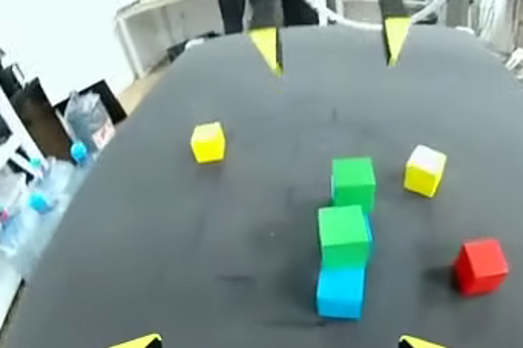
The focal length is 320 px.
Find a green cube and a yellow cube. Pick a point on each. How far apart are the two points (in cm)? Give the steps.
Green cube: pixel (344, 235), depth ≈ 19.7 cm
Yellow cube: pixel (207, 140), depth ≈ 34.1 cm
Difference in the image plane ≈ 15.4 cm
Depth difference = 34.1 - 19.7 = 14.4 cm
Total distance = sqrt(difference in the image plane^2 + depth difference^2) = sqrt(15.4^2 + 14.4^2) = 21.1 cm
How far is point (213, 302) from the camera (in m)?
0.25
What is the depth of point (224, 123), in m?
0.41
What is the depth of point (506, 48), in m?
1.66
